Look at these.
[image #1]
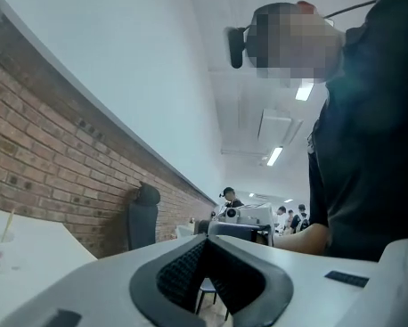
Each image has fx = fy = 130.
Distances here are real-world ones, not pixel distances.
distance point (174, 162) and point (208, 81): 4.8 feet
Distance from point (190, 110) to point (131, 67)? 3.1 feet
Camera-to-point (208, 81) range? 6.4 feet
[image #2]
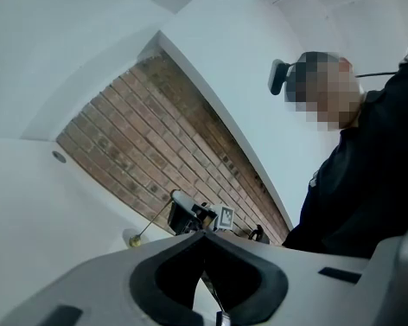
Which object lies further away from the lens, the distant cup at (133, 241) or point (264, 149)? point (264, 149)
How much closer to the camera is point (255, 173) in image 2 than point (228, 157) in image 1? 11.1 feet
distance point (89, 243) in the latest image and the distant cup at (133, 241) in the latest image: 0.6 feet
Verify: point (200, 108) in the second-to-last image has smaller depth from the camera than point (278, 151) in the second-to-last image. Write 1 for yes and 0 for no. 1
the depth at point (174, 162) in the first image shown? 4.6 feet
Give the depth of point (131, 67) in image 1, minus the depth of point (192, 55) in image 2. 0.6 feet
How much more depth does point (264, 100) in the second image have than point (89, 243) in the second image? 1.5 feet
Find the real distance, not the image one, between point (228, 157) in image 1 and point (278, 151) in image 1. 5.5 feet
